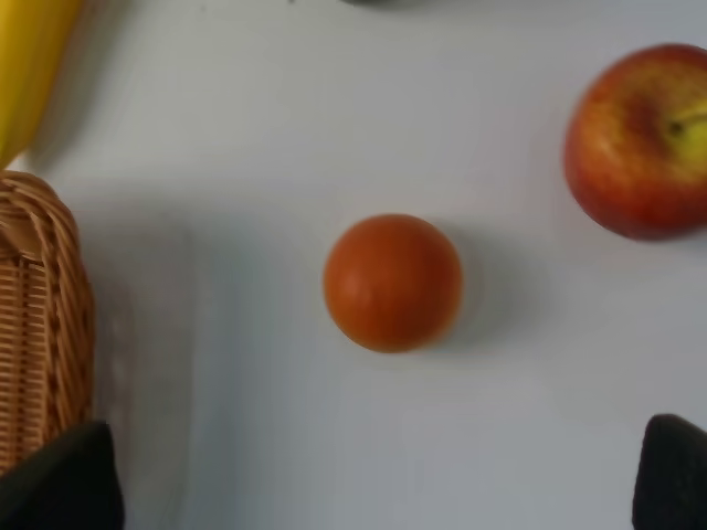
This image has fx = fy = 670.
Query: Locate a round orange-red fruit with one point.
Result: 392,282
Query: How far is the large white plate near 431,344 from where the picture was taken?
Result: I don't see the large white plate anywhere in the frame.
